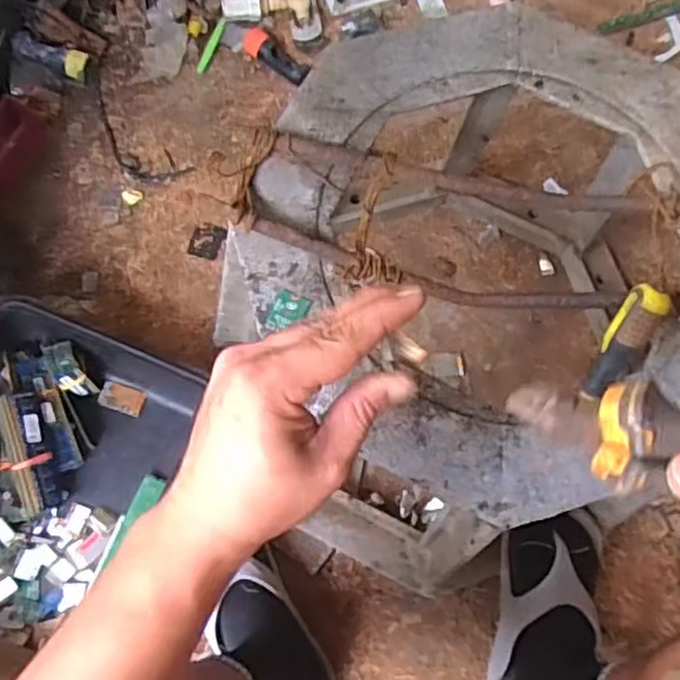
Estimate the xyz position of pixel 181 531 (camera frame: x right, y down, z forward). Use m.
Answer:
(-0.068, 0.082, 0.293)

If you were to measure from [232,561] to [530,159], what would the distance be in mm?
800

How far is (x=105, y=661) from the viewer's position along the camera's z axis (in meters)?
0.272

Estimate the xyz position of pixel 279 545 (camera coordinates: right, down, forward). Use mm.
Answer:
(-68, 233, 776)

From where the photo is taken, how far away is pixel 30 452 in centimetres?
73.4

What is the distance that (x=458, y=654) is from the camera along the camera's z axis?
745 millimetres

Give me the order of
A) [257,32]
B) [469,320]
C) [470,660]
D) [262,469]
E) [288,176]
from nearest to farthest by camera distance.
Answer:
[262,469], [288,176], [470,660], [469,320], [257,32]

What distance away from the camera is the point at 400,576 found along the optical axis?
2.452ft

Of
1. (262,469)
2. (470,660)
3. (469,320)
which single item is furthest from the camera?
(469,320)

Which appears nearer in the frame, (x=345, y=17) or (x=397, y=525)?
(x=397, y=525)

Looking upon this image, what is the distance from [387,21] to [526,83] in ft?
1.720

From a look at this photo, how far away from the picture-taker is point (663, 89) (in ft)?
1.813

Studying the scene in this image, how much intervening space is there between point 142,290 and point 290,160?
1.376 feet

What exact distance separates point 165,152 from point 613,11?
70.5cm

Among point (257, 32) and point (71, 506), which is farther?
point (257, 32)

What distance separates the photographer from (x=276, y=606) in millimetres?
694

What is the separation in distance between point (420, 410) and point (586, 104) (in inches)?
11.34

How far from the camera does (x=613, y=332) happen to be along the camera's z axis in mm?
437

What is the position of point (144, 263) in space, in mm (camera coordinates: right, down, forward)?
(-250, -97, 874)

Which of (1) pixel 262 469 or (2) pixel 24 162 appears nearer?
(1) pixel 262 469

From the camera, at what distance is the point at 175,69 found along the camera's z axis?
972mm

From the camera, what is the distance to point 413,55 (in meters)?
0.555

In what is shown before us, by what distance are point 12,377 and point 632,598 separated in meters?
0.742
